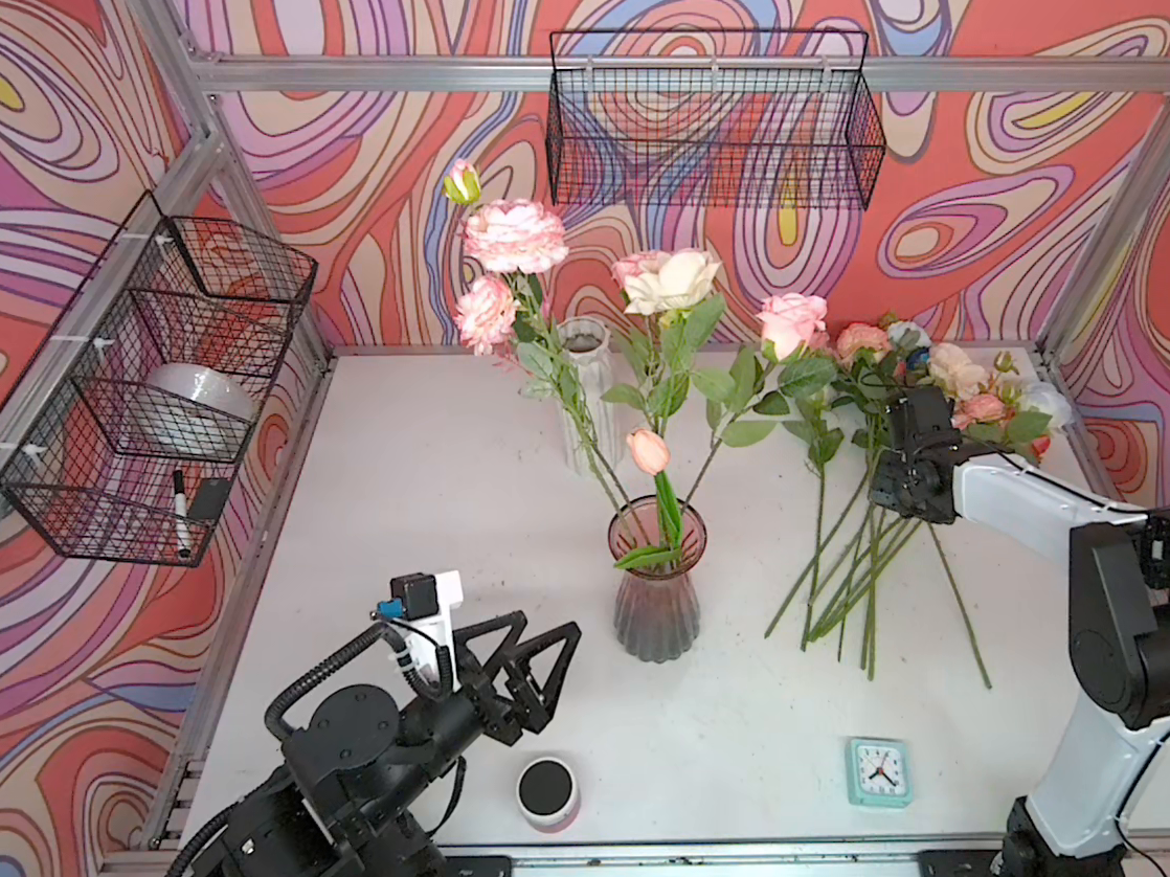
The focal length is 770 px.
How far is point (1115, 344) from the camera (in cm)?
113.3
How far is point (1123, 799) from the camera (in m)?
0.590
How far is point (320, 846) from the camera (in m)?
0.517
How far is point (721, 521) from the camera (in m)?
1.010
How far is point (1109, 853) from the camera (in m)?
0.645
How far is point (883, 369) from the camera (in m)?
1.137
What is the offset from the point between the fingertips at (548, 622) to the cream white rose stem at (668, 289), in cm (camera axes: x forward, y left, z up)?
1.4, -10.5, 29.5
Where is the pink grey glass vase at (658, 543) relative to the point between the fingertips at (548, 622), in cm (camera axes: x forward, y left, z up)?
12.7, -9.8, 4.9
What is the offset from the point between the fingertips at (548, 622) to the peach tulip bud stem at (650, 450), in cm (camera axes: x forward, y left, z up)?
5.0, -8.9, 14.9
